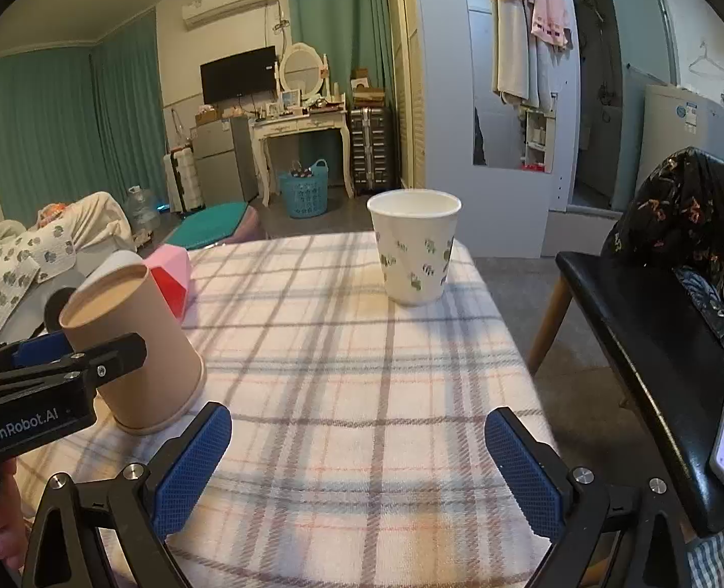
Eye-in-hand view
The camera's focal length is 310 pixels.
### The surface at (x=420, y=202): more than 14 centimeters from the lens or not?
yes

### When you look at this photo, can you tell me which of the two, the surface at (x=433, y=544) or the surface at (x=165, y=275), is positioned farther away from the camera that took it?
the surface at (x=165, y=275)

### Estimate how far the surface at (x=433, y=544) lies from the surface at (x=420, y=202) in the physical scene. Measure in cm.
approx. 24.1 centimeters

### Along the viewing direction, how far away is the surface at (x=450, y=224)? Measure in cm.
approx. 21.5 centimeters

### Does the surface at (x=243, y=318) appear closer to the camera than the surface at (x=264, y=176) in this picture?
yes

### What's the range from the camera to the surface at (x=355, y=514)? Measure in cm.
approx. 11.9 centimeters

### Kindly provide the distance between the surface at (x=264, y=176) and the surface at (x=243, y=318). Measure in cm.
approx. 241.1 centimeters

